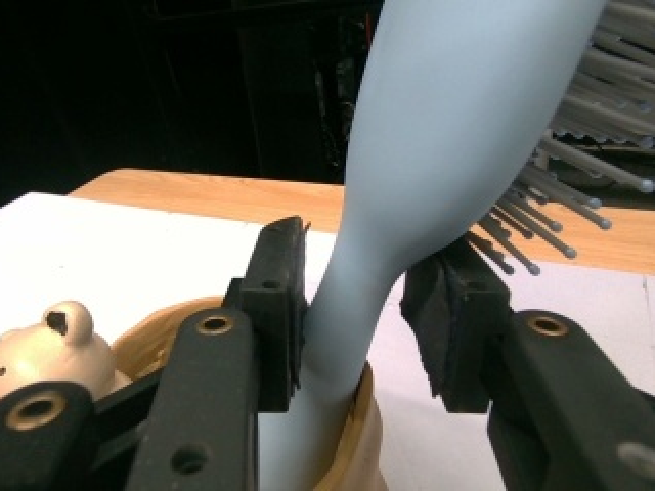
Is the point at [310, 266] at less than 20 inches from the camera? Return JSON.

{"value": true}

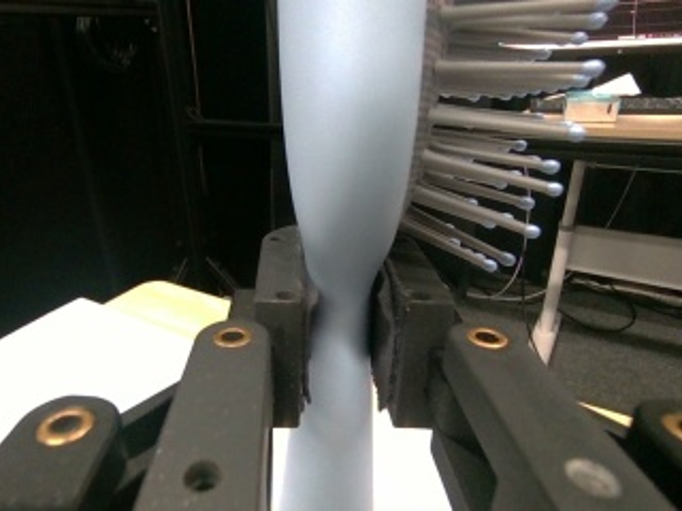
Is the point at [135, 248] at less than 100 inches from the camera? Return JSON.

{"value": true}

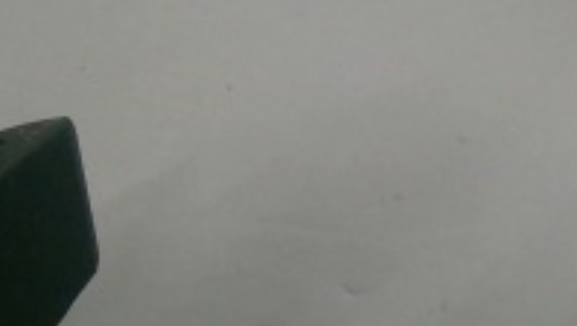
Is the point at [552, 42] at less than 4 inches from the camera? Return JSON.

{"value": false}

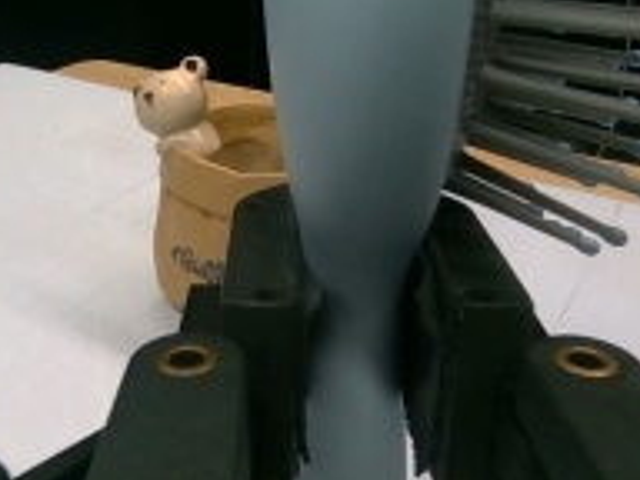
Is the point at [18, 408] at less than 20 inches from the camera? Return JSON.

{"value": true}

